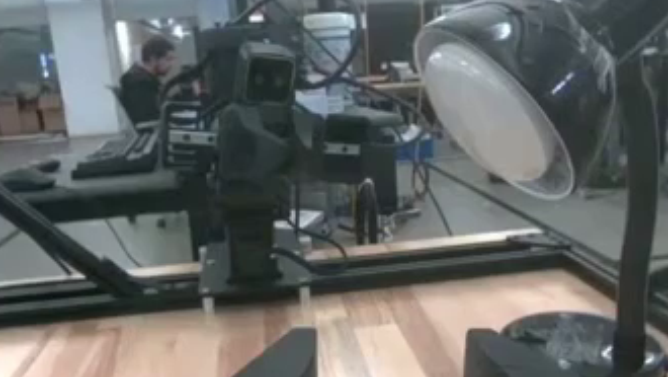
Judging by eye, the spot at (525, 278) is 0.752 m from the camera.
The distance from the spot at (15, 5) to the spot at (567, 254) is 4.537 m.
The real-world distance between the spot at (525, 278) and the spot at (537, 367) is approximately 0.697 m.
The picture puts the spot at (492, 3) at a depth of 0.367 m.
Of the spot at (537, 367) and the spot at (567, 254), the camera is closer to the spot at (537, 367).
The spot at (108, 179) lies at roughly 1.168 m from the camera.
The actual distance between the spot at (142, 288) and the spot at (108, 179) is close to 0.484 m.
